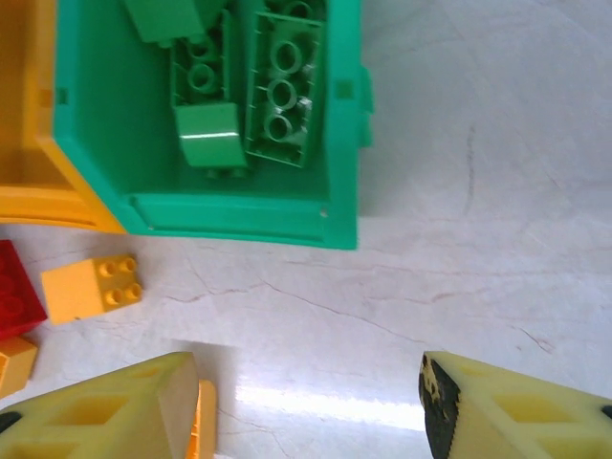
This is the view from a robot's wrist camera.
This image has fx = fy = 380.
**Question:** Edge to edge, how wide is the yellow-orange lego at (92,287) (m)?
**Answer:** The physical width of the yellow-orange lego at (92,287) comes out to 0.030 meters.

**Question:** what is distance of the orange bin at (43,190) to the camera
(Unit: m)
**Answer:** Looking through the camera, the orange bin at (43,190) is about 0.195 meters away.

**Question:** Report the depth value at the yellow-orange lego at (92,287). (Unit: m)
**Answer:** The range from the camera to the yellow-orange lego at (92,287) is 0.206 meters.

**Question:** Based on this photo, what's the distance between the orange bin at (43,190) and the yellow-orange lego at (92,287) (m)?
**Answer:** The real-world distance between the orange bin at (43,190) and the yellow-orange lego at (92,287) is approximately 0.057 meters.

